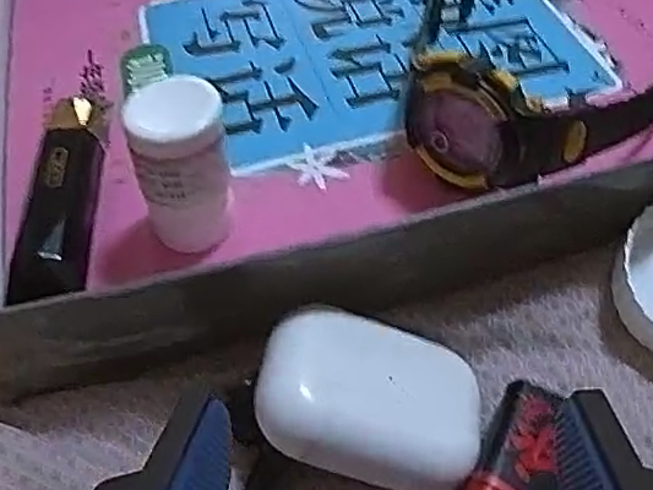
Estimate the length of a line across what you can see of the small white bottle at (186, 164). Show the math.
Actual size ≈ 2.5 cm
Edge pixels: (133, 171), (227, 160)
Apparent size = √((227 − 133)² + (171 − 160)²) = 95 px
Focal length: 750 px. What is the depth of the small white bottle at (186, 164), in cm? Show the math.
Depth = focal length × actual size / apparent size = 750 × 2.5 / 95 = 19.7 cm
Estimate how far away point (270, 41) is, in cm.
28.2
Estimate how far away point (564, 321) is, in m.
0.216
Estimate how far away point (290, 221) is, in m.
0.223
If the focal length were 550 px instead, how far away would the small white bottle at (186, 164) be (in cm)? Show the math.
Depth = focal length × actual size / apparent size = 550 × 2.5 / 95 = 14.5 cm
